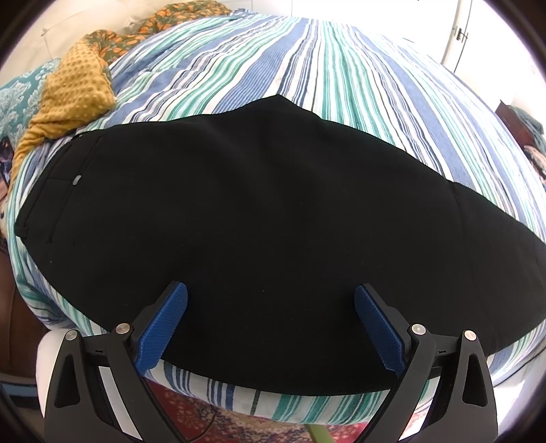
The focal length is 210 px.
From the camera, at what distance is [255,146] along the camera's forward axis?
0.524ft

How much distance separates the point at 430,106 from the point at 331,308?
1.370 ft

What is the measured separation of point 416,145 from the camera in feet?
0.676

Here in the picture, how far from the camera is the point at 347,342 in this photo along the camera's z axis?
10.1cm

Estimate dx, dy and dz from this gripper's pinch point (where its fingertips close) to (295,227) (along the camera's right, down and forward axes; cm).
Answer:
(1.6, -3.4, 0.0)

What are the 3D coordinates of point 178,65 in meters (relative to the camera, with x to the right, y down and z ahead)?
(-0.178, -0.314, 0.295)

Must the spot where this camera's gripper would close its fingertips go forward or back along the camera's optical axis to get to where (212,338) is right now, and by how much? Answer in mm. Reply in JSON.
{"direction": "back", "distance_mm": 28}

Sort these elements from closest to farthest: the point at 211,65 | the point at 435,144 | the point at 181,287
the point at 181,287 < the point at 435,144 < the point at 211,65

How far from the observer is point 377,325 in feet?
0.255

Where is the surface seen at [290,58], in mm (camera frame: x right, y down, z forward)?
(42, -321, 309)

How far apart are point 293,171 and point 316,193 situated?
2.3cm

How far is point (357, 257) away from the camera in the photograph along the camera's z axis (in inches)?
4.85

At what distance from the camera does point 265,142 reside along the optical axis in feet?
0.530

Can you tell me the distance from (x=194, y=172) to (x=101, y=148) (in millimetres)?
126

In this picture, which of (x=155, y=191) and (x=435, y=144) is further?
(x=435, y=144)

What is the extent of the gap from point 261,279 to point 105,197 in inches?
5.57

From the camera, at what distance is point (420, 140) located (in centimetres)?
21.2

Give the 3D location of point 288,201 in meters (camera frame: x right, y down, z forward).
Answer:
(0.013, -0.016, 0.138)

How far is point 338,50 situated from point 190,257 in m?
0.515

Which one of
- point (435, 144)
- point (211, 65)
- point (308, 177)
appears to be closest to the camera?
point (308, 177)

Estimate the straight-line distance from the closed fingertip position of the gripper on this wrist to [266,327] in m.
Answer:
0.032

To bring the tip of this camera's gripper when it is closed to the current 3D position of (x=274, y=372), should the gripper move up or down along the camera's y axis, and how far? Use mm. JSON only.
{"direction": "down", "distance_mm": 46}

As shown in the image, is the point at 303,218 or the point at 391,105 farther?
the point at 391,105

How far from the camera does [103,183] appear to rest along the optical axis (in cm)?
14.0

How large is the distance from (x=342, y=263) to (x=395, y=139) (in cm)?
18.9

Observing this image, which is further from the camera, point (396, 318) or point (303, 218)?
point (303, 218)

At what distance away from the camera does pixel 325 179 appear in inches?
5.73
